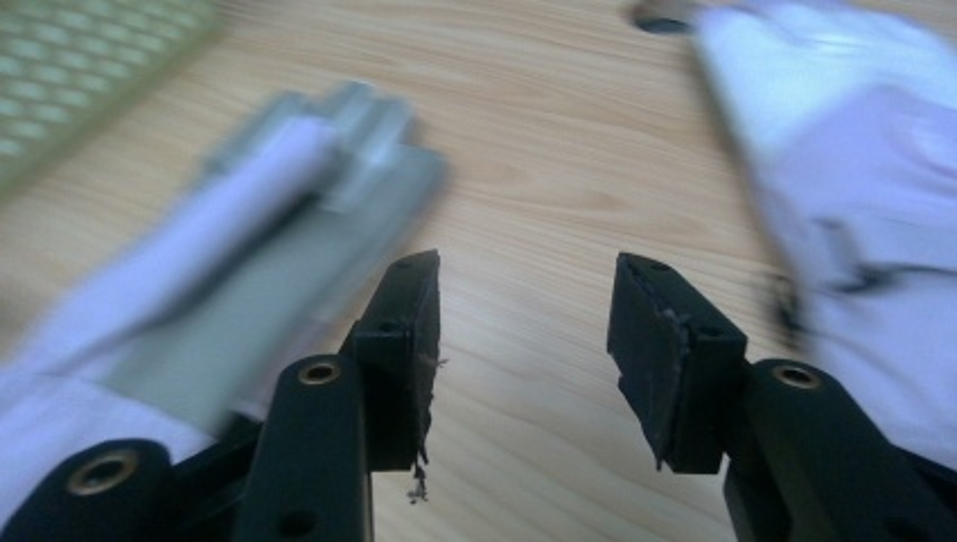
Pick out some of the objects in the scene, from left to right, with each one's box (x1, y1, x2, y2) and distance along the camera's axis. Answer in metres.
lavender cloth: [0, 117, 336, 524]; 0.166 m
green plastic basket: [0, 0, 217, 192]; 0.278 m
lavender cloth: [695, 0, 957, 470]; 0.191 m

